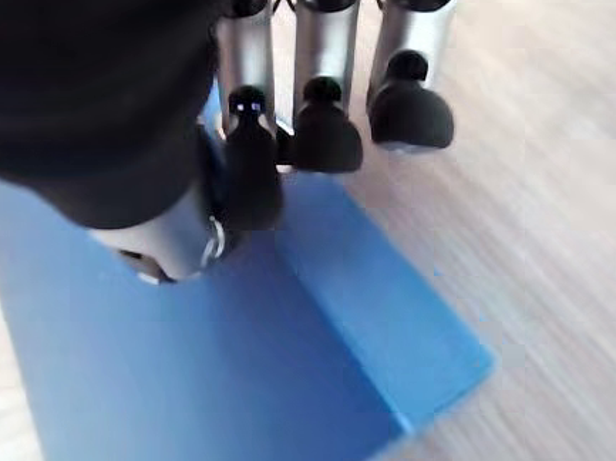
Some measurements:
Q1. Please tell me the depth of the spot at [276, 148] as seen from the camera.
A1. 136 mm, roughly.

Q2. How far is the spot at [204, 353] from where the picture was taken?
A2. The spot at [204, 353] sits about 163 mm away.

Q3. Depth of the spot at [222, 207] from the viewer?
A3. Depth: 116 mm.

Q4. The spot at [320, 133]: more than 260 mm from the lens or not? True or false?
A4. False.

Q5. How far back from the lens is the spot at [231, 191]?
A5. 117 mm or so.

Q6. Tell me how far it is between the spot at [222, 207] and the spot at [235, 174].
A6. Somewhere around 11 mm.

Q7. What distance separates the spot at [423, 101] from the camera?
A7. I'd say 123 mm.

